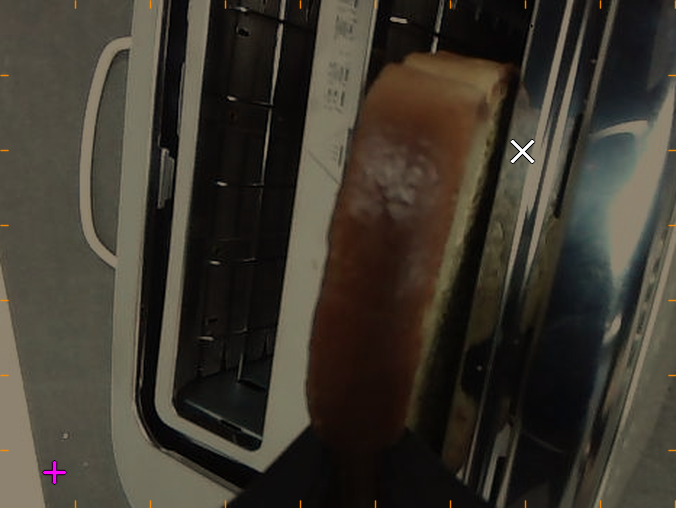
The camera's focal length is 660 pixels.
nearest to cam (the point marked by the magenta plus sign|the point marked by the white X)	the point marked by the white X
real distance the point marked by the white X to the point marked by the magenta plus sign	23 inches
